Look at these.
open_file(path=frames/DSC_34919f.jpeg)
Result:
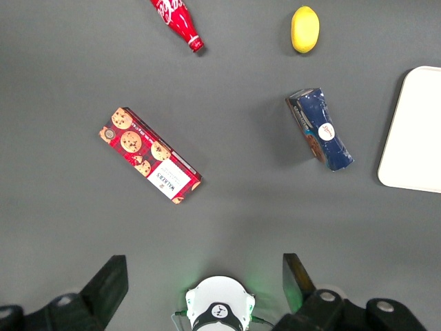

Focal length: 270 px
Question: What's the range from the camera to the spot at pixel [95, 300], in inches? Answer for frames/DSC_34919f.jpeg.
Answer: Approximately 4.5 in.

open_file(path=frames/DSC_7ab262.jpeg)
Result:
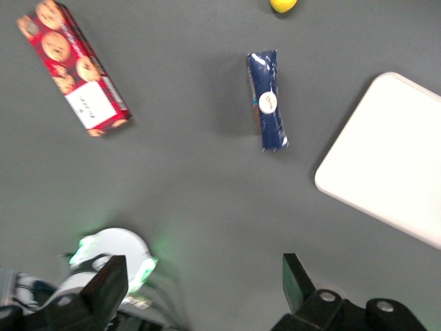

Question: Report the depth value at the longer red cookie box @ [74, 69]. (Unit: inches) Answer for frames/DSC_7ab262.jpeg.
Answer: I'd say 17.3 in.

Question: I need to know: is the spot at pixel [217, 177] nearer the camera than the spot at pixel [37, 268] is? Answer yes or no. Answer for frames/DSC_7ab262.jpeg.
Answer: yes

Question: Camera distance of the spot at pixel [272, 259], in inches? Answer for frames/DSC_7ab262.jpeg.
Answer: It's about 23.2 in away.

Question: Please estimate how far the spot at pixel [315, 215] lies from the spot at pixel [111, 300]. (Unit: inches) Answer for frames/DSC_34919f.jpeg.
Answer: The distance is about 20.4 in.

